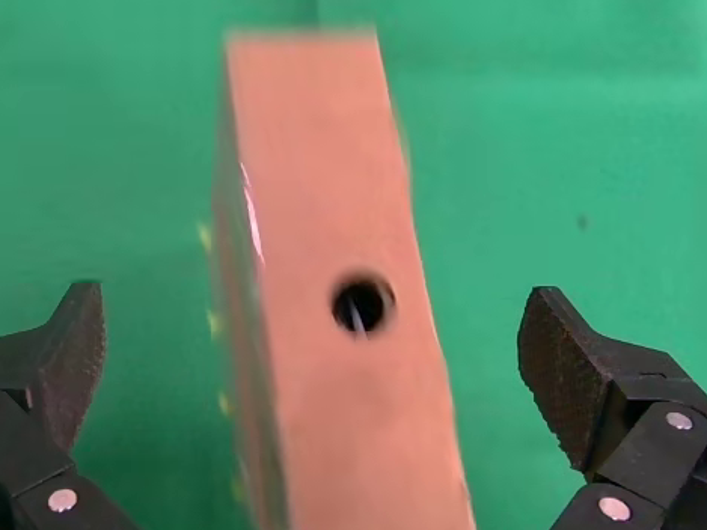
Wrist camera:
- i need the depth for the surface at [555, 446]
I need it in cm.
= 45.5
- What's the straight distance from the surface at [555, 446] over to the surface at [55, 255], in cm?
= 36.2
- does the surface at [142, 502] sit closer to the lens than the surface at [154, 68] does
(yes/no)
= Yes.
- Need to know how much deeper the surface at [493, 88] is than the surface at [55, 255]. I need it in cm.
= 8.0
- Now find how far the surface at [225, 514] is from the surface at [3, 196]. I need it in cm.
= 26.5
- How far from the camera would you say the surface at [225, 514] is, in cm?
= 41.2
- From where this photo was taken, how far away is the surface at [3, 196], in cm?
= 43.5
